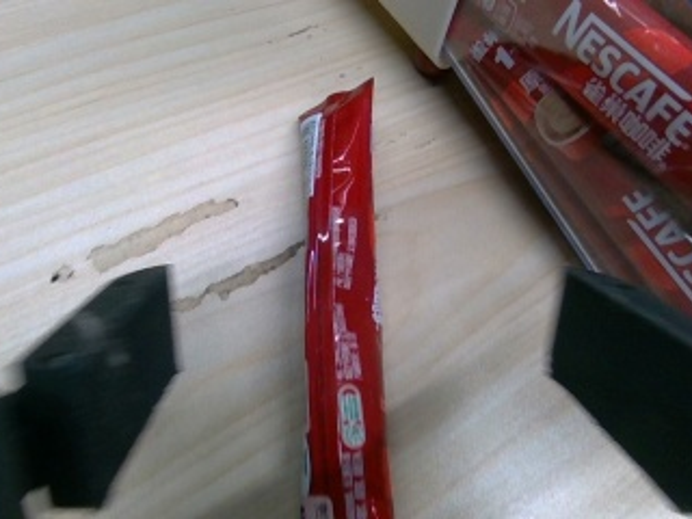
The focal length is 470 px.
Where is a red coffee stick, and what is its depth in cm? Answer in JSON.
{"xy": [340, 314], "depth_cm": 11.7}
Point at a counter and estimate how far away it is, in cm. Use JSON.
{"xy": [27, 130], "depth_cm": 14.9}
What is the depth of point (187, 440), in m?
0.12
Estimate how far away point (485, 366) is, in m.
0.13
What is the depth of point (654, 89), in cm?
9.4
